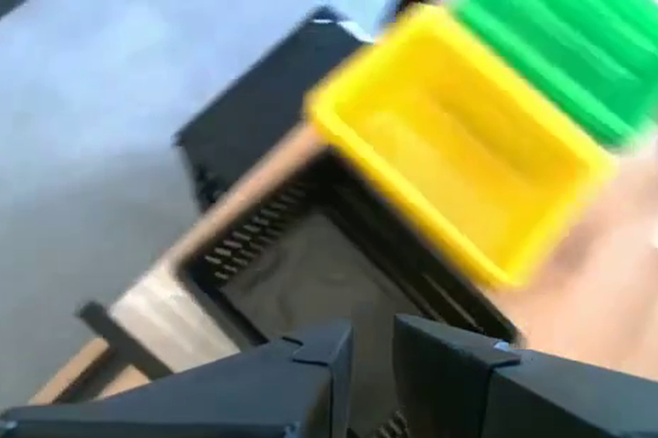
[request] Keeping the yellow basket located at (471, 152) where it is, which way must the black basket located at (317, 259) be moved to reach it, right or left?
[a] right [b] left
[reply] a
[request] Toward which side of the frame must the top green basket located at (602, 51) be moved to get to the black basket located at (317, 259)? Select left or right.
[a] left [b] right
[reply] a
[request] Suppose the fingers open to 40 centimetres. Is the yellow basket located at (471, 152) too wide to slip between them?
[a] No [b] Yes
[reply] a
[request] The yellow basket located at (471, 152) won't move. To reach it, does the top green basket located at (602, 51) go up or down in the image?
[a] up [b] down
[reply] b
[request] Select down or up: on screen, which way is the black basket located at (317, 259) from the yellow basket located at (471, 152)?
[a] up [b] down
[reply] b
